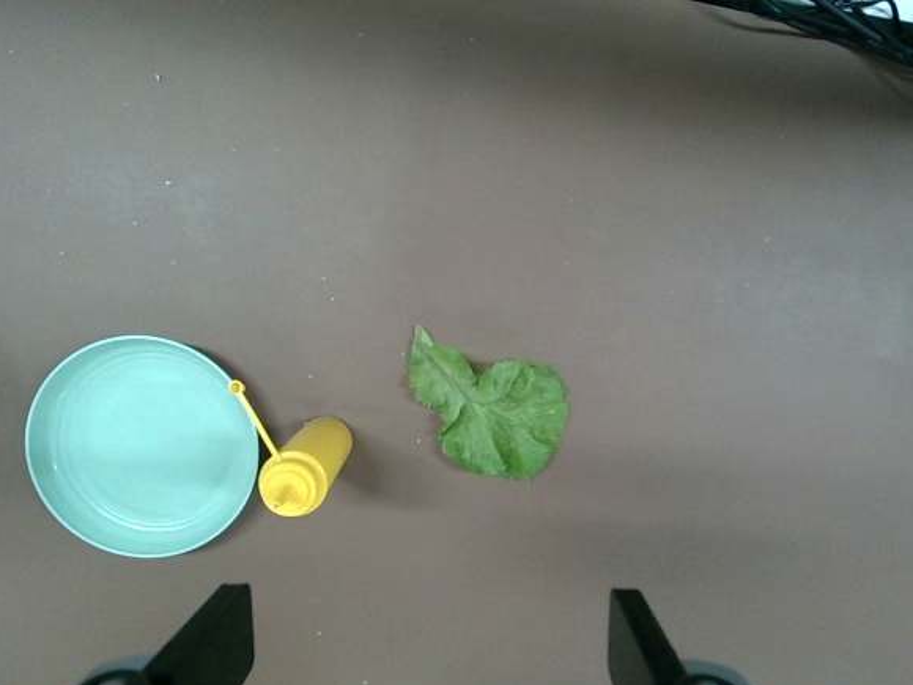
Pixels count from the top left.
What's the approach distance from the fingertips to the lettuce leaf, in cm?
Looking down the gripper's axis, the fingertips are behind the lettuce leaf by 39.9 cm.
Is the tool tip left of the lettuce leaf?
Yes.
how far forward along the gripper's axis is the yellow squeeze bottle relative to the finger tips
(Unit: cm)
To be level with the yellow squeeze bottle, the gripper must still advance 25.0 cm.
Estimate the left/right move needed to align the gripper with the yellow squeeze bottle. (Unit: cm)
The sideways correction needed to align the end effector with the yellow squeeze bottle is 10.5 cm left.
